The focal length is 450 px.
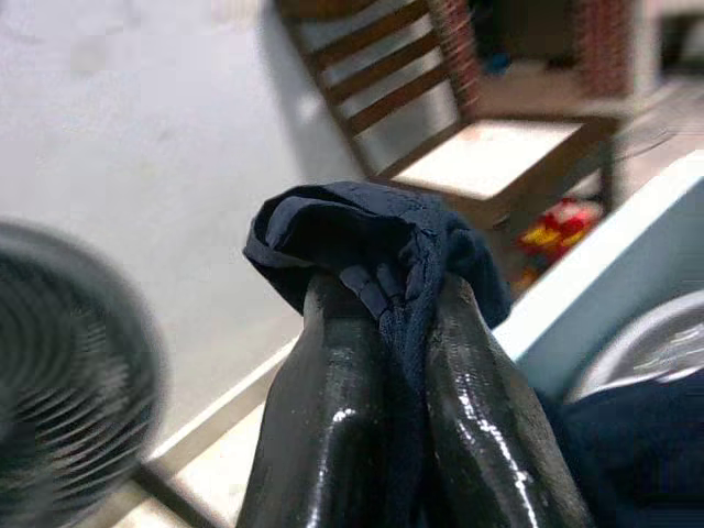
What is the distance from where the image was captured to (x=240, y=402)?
1.025 meters

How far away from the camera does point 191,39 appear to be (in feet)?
2.603

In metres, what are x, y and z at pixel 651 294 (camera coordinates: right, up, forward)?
(0.198, -0.021, 0.296)

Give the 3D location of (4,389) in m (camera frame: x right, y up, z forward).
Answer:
(-0.232, -0.085, 0.294)

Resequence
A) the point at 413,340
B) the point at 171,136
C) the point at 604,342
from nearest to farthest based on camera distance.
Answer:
1. the point at 413,340
2. the point at 604,342
3. the point at 171,136

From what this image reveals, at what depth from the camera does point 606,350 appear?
28.2cm

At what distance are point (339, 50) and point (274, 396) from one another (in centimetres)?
94.6

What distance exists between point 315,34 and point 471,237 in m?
0.910

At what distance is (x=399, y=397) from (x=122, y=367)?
0.323 meters

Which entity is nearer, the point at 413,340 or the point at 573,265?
the point at 413,340

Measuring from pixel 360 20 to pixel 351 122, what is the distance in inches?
8.29

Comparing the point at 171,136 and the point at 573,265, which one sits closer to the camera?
the point at 573,265

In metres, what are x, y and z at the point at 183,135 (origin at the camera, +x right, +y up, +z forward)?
(-0.318, 0.233, 0.820)

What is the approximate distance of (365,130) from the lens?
101.6cm

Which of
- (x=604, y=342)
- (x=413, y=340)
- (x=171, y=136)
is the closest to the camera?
(x=413, y=340)

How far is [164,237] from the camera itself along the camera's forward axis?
33.30 inches

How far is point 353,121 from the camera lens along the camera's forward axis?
921 mm

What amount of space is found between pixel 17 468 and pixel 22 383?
0.059 meters

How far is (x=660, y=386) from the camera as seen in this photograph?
0.237 metres

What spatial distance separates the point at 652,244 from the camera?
0.286 m

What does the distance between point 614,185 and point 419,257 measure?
37.51 inches

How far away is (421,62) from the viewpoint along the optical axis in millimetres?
1018
